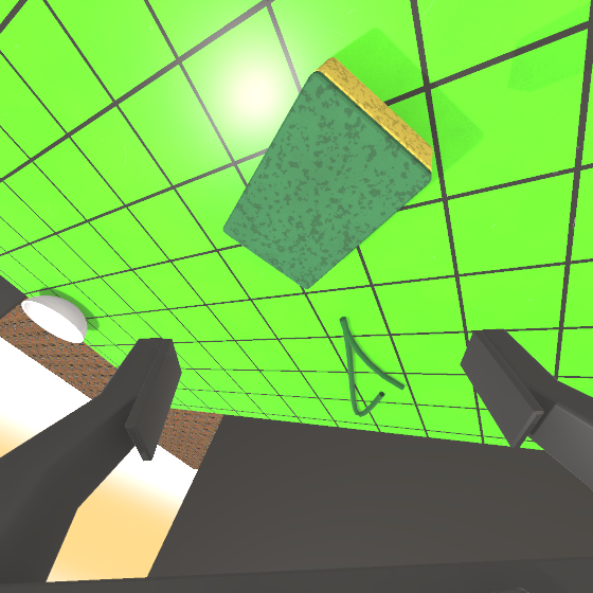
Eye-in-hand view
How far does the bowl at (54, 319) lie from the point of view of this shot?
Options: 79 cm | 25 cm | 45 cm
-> 45 cm
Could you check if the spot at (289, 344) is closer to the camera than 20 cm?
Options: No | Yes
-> No
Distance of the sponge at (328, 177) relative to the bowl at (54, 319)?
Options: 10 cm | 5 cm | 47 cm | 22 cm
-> 47 cm
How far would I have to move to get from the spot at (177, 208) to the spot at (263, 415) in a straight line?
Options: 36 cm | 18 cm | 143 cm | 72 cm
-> 36 cm
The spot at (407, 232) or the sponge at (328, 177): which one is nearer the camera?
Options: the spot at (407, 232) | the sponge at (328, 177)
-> the sponge at (328, 177)
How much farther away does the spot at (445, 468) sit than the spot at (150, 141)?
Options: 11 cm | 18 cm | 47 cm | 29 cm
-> 29 cm
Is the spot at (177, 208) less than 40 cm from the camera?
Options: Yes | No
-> Yes
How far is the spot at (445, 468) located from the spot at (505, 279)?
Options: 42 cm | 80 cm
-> 42 cm
